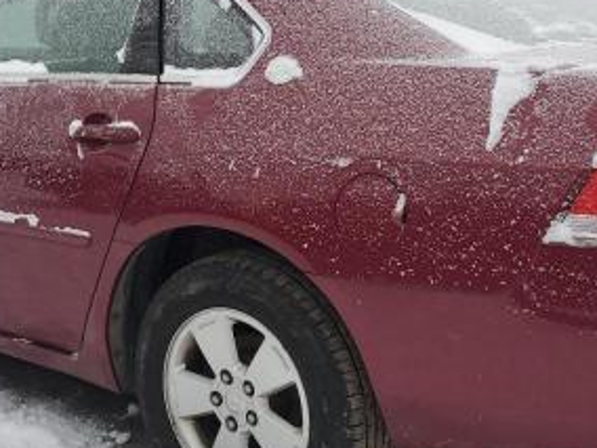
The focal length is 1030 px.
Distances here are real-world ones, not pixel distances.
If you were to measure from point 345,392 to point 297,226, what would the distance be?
0.38 meters

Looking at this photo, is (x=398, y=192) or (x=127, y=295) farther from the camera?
(x=127, y=295)

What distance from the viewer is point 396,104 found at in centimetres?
217

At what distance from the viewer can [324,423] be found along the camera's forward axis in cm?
231

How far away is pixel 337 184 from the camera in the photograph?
2.20m

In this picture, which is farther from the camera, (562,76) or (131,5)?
(131,5)

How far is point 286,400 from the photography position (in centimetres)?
246

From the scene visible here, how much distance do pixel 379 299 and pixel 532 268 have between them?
0.34m

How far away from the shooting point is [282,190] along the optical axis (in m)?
2.28

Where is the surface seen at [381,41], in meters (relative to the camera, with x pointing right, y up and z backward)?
(0.18, 0.40, -2.30)

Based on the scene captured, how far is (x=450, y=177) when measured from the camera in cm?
206

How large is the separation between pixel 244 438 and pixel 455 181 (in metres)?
0.87

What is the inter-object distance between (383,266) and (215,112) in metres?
0.59

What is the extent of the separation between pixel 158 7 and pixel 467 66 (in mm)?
906

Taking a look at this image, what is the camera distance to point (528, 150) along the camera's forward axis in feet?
6.57

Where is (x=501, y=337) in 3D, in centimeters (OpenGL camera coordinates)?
(40, -22, -205)

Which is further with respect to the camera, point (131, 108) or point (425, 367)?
point (131, 108)

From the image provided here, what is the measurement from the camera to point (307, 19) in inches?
94.4

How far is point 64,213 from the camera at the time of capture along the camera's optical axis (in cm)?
270

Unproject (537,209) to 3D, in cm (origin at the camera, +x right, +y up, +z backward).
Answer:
(45, 3, -197)

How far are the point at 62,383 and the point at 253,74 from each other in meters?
1.58
